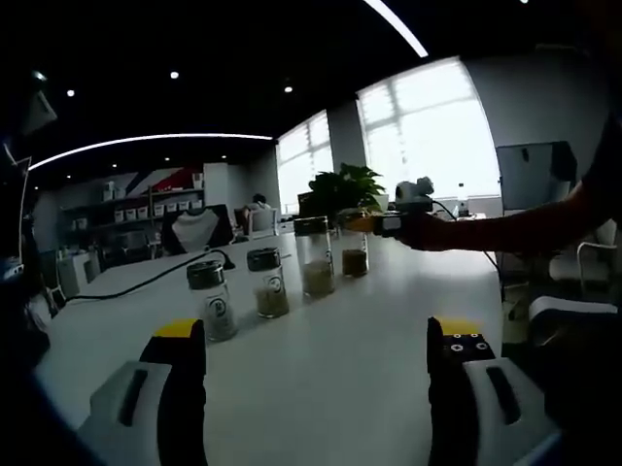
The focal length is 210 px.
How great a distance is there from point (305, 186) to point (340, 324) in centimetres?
364.7

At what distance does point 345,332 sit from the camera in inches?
7.89

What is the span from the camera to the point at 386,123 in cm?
236.1

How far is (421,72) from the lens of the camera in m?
1.765

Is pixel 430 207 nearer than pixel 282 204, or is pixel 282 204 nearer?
pixel 430 207

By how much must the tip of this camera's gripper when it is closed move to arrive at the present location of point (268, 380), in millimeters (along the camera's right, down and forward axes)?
(-38, 71, 8)

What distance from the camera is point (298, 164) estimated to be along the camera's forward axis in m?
3.803

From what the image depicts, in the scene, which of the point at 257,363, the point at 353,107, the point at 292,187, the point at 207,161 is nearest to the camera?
the point at 257,363

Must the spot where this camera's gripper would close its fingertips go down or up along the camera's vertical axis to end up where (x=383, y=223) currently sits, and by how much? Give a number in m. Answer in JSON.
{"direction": "up", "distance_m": 0.066}

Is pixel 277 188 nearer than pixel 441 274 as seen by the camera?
No

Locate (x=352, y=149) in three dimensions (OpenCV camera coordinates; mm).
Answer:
(495, -1219, 2773)

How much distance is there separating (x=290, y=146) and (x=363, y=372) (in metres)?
4.296

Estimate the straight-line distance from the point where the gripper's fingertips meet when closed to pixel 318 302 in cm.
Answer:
16.9

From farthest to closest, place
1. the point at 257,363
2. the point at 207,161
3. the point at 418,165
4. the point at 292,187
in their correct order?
the point at 207,161 → the point at 292,187 → the point at 418,165 → the point at 257,363

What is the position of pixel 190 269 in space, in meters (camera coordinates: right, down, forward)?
(-0.139, 0.040, 0.188)

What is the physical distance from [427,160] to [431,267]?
2206mm

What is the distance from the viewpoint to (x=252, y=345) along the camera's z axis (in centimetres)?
18.6

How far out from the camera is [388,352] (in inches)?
6.05

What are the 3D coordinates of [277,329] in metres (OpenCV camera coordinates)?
(-0.048, 0.113, 0.217)

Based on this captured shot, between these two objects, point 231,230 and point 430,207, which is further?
point 231,230

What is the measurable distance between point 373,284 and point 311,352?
189mm

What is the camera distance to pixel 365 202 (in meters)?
0.997

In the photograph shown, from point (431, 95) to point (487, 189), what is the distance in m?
1.298

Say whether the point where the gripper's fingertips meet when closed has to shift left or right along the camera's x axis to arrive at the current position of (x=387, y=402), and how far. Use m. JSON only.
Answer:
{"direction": "right", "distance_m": 0.050}

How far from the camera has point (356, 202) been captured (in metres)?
0.970

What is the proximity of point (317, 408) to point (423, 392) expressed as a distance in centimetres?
7.5

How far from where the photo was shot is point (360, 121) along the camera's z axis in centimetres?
258.3
